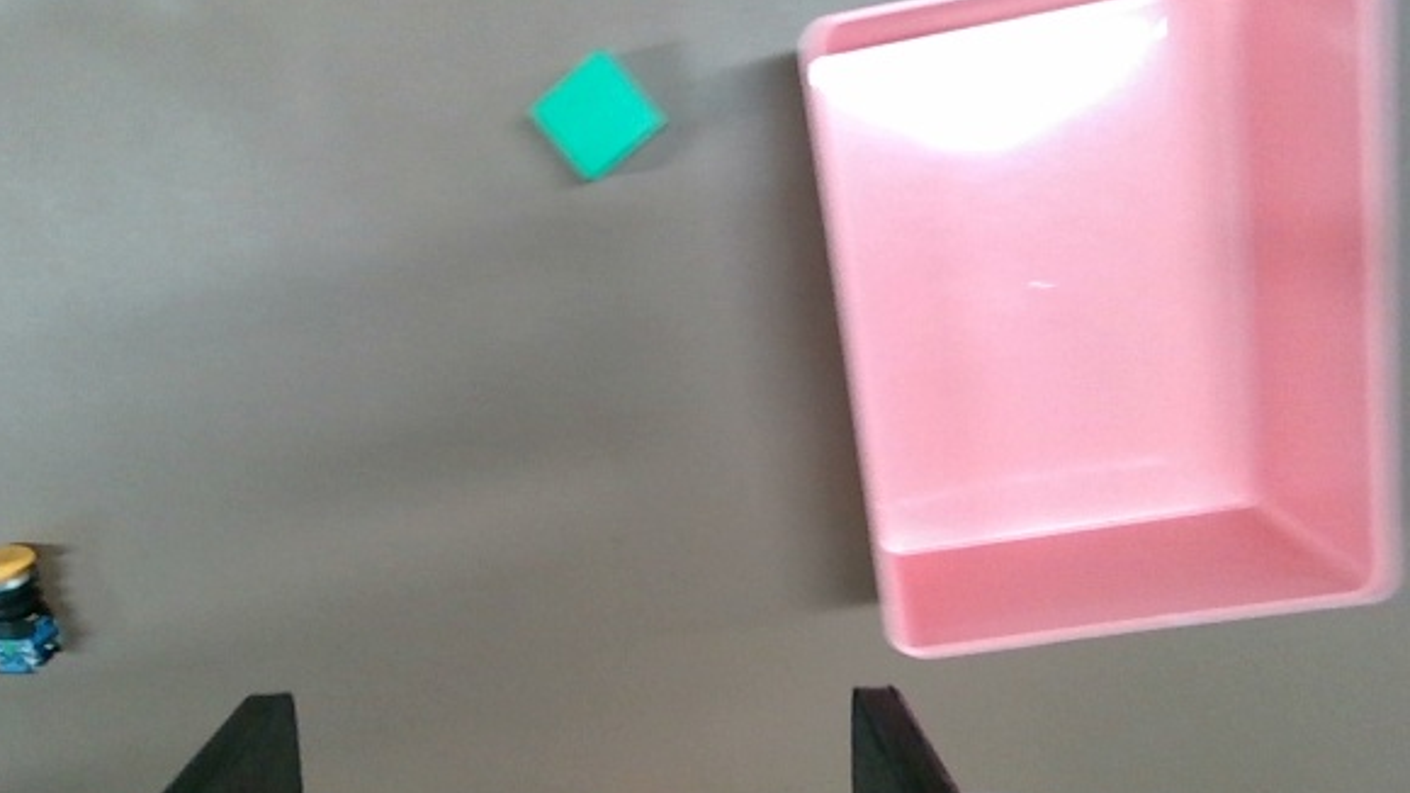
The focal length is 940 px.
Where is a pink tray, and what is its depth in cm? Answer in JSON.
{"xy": [1109, 195], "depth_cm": 51.1}
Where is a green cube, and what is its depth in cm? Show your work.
Location: (596, 113)
Edge pixels: (557, 150), (635, 83)
Apparent span = √((635 - 557)² + (150 - 83)²) = 103 px
Physical span ≈ 5.2 cm
Depth = focal length · physical span / apparent span = 940 · 5.2 / 103 = 47.5 cm
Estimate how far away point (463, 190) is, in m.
0.546
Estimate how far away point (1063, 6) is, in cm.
48.3
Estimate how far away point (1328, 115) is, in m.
0.430
